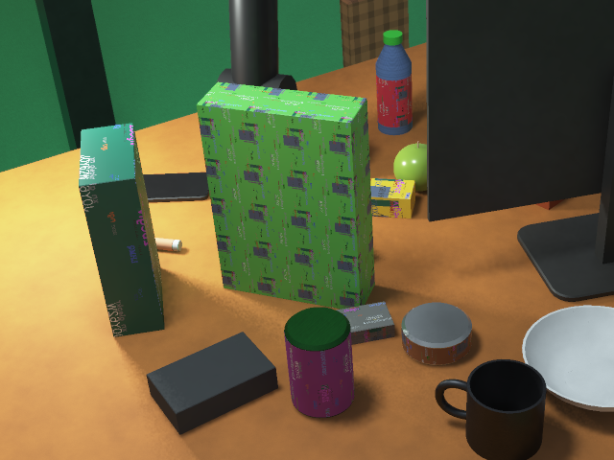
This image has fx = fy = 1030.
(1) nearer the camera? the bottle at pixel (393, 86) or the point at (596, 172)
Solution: The point at (596, 172).
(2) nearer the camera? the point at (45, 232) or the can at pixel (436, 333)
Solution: The can at pixel (436, 333).
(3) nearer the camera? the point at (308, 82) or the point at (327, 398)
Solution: The point at (327, 398).
